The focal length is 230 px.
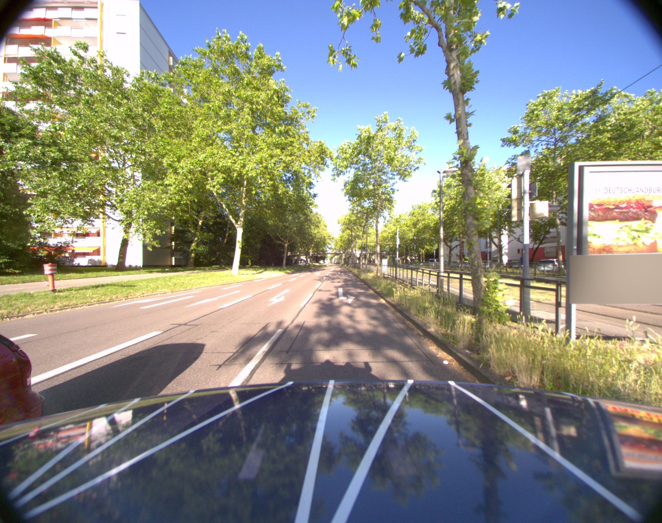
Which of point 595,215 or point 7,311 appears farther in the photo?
point 7,311

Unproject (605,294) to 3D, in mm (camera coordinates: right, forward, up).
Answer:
(3730, 3177, -414)

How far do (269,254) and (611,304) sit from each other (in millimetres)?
54621

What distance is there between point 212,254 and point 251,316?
111 ft

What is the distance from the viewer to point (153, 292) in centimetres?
1239

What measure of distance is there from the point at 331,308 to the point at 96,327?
6914 mm

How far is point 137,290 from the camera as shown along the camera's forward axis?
487 inches

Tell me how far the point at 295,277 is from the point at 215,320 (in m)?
17.4

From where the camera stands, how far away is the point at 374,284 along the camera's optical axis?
530 inches

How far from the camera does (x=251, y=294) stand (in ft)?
41.9

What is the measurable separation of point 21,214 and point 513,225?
81.6 ft

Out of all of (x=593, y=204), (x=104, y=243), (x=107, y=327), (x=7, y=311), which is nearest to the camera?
(x=593, y=204)

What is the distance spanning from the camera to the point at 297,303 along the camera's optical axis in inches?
379

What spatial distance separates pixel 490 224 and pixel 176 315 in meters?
9.47

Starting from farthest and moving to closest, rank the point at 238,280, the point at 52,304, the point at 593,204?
the point at 238,280, the point at 52,304, the point at 593,204

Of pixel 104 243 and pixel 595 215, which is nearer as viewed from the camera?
pixel 595 215

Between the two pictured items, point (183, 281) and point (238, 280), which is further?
point (238, 280)

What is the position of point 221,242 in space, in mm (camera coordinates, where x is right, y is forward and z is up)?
(-18207, 38261, 3469)

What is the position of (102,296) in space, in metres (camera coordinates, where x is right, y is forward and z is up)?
(-10.27, 10.41, -1.47)

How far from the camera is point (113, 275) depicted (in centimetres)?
1753

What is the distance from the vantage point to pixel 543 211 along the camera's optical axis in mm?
5298

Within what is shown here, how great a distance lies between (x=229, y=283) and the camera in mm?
18253

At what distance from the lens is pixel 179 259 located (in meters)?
43.3
